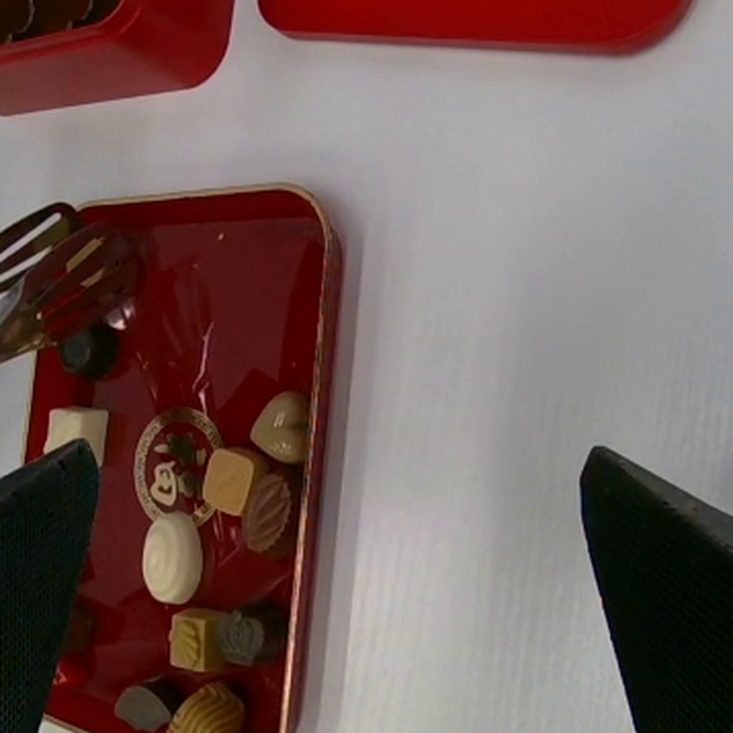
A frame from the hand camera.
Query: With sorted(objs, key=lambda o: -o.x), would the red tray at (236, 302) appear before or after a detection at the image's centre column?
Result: after
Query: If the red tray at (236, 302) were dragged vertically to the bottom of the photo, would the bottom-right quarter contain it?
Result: no
